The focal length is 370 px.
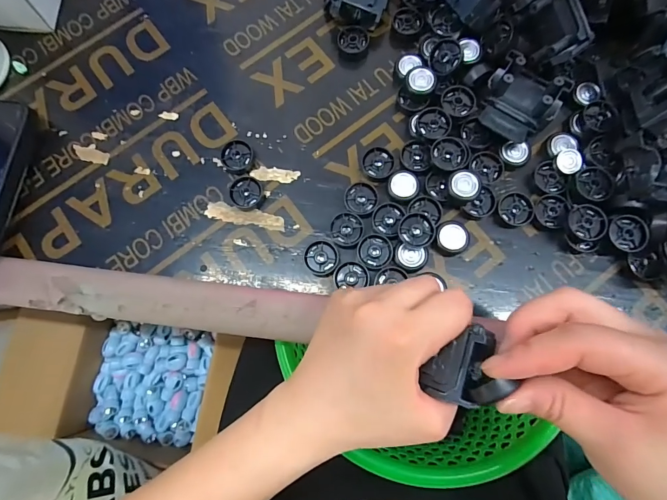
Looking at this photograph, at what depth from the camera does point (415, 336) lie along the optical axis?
17.6 centimetres

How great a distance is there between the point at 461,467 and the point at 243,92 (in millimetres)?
341

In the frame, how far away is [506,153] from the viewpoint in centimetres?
26.8

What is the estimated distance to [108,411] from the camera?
81.8cm

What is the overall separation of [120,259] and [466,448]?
1.023 feet

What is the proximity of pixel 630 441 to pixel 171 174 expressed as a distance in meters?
0.309

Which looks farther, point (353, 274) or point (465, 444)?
point (465, 444)

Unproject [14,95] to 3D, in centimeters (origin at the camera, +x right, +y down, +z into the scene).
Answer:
(-26.4, -12.8, 30.7)

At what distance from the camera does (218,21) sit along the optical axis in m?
0.309

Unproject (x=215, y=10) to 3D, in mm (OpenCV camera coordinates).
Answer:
(-99, -202, 311)

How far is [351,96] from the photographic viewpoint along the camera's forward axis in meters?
0.291

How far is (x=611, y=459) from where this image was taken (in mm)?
156

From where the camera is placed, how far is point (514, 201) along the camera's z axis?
26.2 cm

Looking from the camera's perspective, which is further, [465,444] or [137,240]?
[465,444]

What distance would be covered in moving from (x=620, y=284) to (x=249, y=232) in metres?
0.262

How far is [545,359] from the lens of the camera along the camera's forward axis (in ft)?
0.525

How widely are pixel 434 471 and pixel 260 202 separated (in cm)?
24.6

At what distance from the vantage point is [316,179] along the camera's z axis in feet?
0.912

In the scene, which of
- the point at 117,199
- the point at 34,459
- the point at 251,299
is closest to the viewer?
the point at 251,299

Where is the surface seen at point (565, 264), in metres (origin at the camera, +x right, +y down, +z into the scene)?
(0.162, 0.010, 0.259)

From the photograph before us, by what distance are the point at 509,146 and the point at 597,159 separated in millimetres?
59

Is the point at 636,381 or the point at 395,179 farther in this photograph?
the point at 395,179

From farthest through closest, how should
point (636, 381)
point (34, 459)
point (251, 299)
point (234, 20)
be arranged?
point (34, 459), point (234, 20), point (251, 299), point (636, 381)
